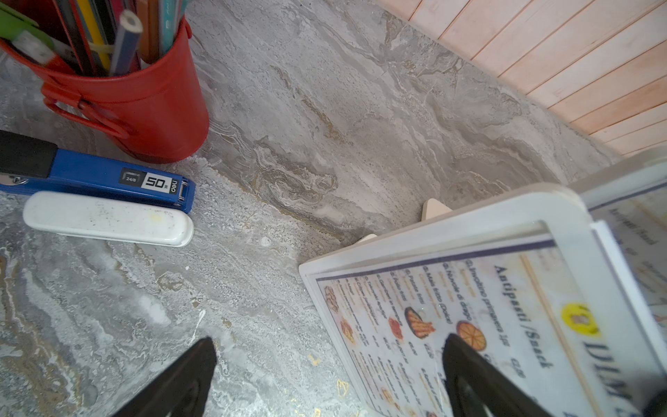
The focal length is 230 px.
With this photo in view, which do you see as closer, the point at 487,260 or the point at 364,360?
the point at 487,260

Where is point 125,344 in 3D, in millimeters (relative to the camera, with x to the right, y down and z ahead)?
(-174, 106, 201)

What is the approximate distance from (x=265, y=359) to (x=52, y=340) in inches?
6.73

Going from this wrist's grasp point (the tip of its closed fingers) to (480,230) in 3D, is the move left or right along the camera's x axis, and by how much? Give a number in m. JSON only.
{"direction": "right", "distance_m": 0.071}

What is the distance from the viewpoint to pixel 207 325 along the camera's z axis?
222 mm

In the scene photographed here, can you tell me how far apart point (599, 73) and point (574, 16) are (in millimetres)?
129

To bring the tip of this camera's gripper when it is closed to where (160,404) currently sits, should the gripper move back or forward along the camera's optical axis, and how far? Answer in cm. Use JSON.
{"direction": "back", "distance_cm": 3.0}

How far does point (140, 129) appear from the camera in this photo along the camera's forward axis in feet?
0.581

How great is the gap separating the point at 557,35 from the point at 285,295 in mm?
550

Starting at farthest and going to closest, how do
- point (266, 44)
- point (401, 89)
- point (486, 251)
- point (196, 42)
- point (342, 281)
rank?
point (401, 89) > point (266, 44) > point (196, 42) > point (342, 281) > point (486, 251)

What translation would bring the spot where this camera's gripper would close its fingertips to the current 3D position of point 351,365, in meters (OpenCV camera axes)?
(0.024, 0.095, 0.142)

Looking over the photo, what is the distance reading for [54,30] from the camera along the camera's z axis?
15.6cm

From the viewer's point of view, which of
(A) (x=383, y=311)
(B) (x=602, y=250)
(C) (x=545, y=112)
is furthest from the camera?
(C) (x=545, y=112)

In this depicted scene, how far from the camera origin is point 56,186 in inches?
7.08

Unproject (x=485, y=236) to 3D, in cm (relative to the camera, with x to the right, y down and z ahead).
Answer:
(7.3, 1.0, 10.9)

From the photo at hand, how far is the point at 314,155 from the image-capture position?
0.285 metres

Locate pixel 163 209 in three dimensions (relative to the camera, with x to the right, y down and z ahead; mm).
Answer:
(-137, -3, 195)

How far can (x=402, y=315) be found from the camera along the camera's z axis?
6.41 inches

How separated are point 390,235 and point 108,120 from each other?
0.660 feet

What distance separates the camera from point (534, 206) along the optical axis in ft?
0.310

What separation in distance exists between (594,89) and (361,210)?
517 millimetres

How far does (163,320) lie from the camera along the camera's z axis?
0.212 m

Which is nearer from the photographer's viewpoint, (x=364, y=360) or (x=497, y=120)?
(x=364, y=360)

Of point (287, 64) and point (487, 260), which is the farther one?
point (287, 64)

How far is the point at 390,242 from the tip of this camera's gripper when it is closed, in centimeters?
7.4

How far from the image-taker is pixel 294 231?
10.31 inches

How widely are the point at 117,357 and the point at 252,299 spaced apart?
114 millimetres
